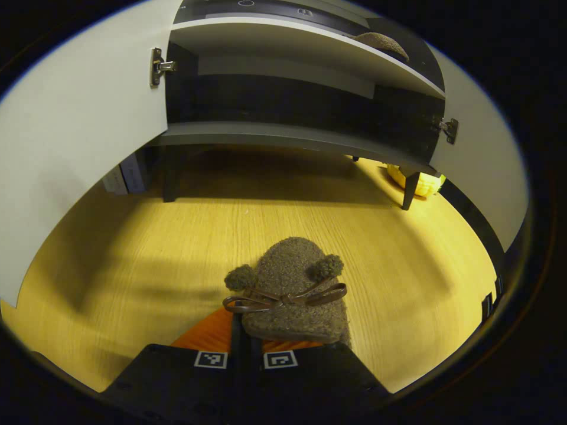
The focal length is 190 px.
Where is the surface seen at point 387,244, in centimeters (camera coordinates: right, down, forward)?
(17.3, 5.7, 27.2)

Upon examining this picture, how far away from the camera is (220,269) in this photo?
19.1 cm

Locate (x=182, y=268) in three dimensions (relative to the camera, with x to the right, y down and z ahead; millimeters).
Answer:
(-109, 73, 180)

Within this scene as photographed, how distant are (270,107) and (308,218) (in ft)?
1.034

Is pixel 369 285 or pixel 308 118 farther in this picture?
pixel 308 118

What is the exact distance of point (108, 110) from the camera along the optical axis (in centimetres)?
7.0

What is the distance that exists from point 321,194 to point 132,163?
34.1cm

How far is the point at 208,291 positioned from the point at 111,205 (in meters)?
0.253

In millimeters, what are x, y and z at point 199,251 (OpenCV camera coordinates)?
(-98, 53, 204)

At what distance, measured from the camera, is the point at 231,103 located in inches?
14.26

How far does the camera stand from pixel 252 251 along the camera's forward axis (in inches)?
8.67

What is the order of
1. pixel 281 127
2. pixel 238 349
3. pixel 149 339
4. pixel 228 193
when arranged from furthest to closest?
1. pixel 228 193
2. pixel 281 127
3. pixel 149 339
4. pixel 238 349

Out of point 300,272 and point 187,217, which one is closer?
point 300,272

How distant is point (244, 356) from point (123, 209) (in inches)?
11.91

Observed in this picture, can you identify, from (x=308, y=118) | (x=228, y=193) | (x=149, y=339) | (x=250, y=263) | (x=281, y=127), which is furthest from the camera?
(x=308, y=118)

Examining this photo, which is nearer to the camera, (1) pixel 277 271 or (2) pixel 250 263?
(1) pixel 277 271

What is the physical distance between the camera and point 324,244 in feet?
0.823

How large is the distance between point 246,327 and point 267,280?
1.88 inches

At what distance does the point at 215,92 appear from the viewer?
0.335 m

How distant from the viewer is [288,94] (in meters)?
0.378

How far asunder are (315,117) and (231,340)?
478 millimetres

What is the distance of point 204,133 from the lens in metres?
0.180

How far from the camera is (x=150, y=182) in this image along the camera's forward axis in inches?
11.37
